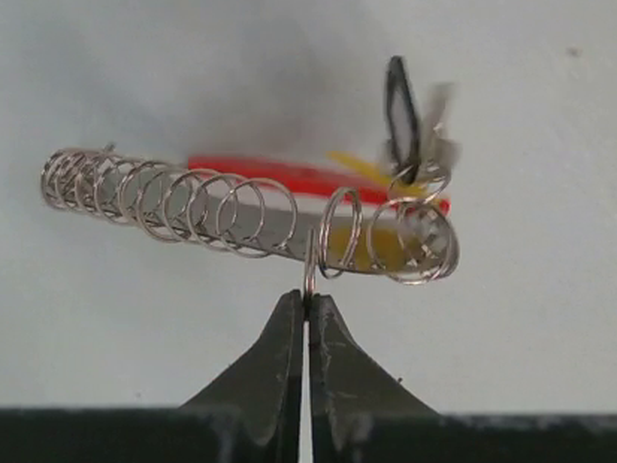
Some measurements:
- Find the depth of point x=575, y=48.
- Its depth is about 24 cm.
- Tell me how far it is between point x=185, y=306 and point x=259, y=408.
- Roughly 20 cm.
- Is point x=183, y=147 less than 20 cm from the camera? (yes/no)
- no
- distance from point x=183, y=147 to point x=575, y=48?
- It comes to 17 cm.
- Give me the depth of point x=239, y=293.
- 27 cm, roughly.
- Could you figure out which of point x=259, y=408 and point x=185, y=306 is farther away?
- Looks like point x=185, y=306.
